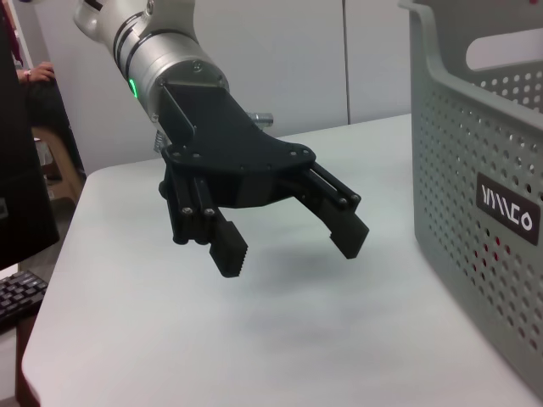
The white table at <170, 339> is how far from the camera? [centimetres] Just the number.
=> 36.4
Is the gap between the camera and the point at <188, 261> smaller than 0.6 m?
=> Yes.
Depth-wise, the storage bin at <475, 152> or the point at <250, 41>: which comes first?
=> storage bin at <475, 152>
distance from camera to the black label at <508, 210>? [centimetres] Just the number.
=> 26.5
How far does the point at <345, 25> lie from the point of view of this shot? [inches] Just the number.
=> 27.4
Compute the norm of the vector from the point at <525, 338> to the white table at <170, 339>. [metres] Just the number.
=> 0.226
